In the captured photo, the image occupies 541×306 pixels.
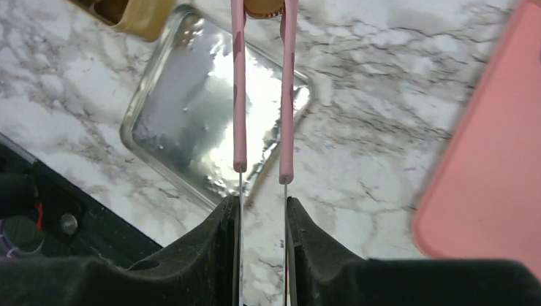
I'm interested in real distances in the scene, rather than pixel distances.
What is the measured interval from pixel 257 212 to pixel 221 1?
23.4 cm

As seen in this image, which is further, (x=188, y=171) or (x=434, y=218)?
(x=188, y=171)

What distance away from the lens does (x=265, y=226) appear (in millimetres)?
355

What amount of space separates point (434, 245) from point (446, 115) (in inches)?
4.91

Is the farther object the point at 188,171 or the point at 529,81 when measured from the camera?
the point at 188,171

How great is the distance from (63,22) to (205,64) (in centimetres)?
21.9

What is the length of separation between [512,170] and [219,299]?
0.297 metres

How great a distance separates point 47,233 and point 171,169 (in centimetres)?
23.7

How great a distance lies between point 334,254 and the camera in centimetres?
7.9

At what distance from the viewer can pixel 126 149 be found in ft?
1.329

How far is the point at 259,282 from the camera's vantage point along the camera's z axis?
14.30 inches

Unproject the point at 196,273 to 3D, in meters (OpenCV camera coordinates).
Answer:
(-0.015, 0.024, 0.063)

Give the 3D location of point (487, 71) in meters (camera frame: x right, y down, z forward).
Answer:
(0.188, -0.071, 0.271)

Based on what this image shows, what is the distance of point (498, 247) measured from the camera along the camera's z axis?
0.924 ft

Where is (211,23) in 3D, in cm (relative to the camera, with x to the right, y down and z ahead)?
(-6.4, -14.2, 35.2)

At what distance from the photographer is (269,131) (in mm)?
342

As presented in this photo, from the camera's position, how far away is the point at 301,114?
1.081 feet

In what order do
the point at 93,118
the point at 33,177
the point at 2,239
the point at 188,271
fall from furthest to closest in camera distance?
1. the point at 2,239
2. the point at 33,177
3. the point at 93,118
4. the point at 188,271

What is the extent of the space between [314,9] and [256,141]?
145 mm

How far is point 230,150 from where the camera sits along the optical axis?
1.173ft

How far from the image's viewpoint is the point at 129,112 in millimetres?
397

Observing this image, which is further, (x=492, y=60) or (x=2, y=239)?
(x=2, y=239)

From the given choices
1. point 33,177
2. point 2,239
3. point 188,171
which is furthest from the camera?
point 2,239
